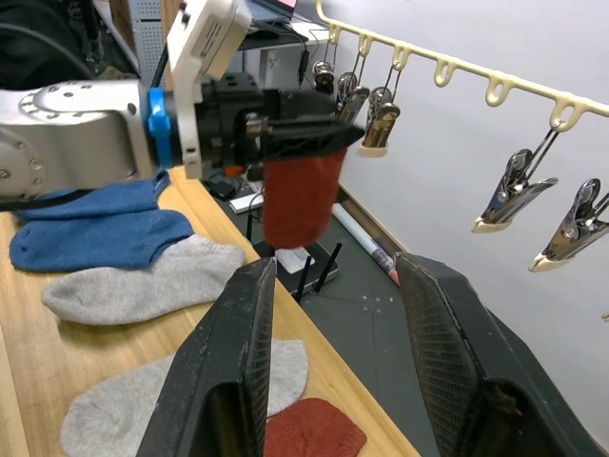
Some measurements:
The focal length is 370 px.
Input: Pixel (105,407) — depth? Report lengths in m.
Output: Close to 0.281 m.
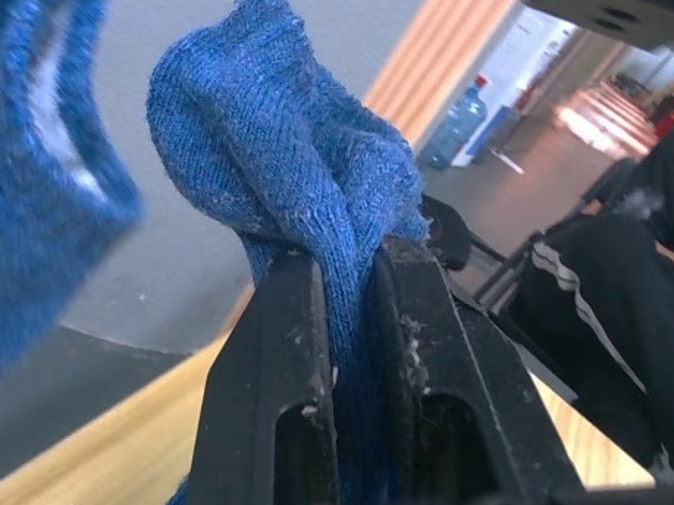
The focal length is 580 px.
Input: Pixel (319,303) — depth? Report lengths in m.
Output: Close to 0.079 m.
